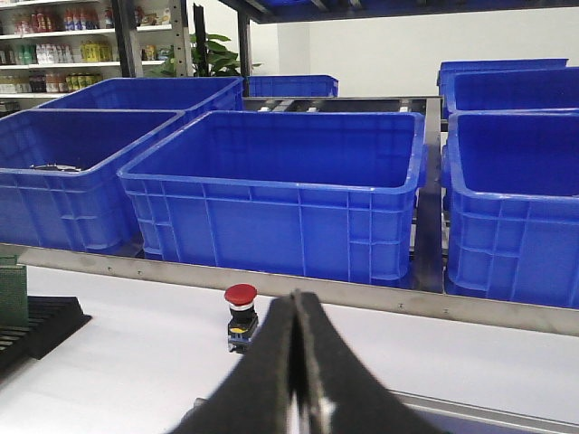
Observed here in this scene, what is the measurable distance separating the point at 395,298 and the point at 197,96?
2.825 feet

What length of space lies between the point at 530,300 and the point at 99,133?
35.33 inches

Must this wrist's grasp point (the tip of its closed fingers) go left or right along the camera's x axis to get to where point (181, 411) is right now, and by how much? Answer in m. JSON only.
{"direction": "left", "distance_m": 0.110}

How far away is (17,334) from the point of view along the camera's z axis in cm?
53.0

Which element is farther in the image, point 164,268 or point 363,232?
point 164,268

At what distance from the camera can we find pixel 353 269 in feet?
2.022

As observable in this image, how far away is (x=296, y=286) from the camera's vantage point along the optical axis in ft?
2.106

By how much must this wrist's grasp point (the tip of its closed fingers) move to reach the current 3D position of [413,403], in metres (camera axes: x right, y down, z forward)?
(0.124, 0.165, 0.333)

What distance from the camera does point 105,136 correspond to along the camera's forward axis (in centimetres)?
100.5

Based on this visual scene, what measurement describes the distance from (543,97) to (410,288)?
0.672 m

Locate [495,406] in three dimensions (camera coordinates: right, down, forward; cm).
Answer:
(20.8, 19.9, 44.8)

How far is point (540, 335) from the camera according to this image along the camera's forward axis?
21.57 inches

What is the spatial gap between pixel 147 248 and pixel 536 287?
550mm

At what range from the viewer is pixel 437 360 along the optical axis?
1.688ft

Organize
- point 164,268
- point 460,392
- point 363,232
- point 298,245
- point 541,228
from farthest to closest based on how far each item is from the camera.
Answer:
point 164,268
point 298,245
point 363,232
point 541,228
point 460,392

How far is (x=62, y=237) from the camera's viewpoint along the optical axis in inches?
29.57

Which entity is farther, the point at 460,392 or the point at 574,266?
the point at 574,266

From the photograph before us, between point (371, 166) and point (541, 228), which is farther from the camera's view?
point (371, 166)

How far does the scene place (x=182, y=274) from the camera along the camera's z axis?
695 millimetres

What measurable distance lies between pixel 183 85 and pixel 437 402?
1053mm

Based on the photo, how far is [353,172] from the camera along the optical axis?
2.860ft

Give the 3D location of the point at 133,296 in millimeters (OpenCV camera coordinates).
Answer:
(-231, 134, 673)

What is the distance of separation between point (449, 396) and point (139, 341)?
37.0 cm

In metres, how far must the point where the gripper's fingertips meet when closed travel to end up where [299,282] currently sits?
0.528

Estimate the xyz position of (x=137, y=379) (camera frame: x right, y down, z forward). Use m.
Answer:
(-0.167, 0.194, 0.505)

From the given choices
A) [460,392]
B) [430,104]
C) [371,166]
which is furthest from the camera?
[430,104]

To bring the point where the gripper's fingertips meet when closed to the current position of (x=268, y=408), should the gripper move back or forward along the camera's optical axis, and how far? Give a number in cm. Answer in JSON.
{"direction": "back", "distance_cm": 4.9}
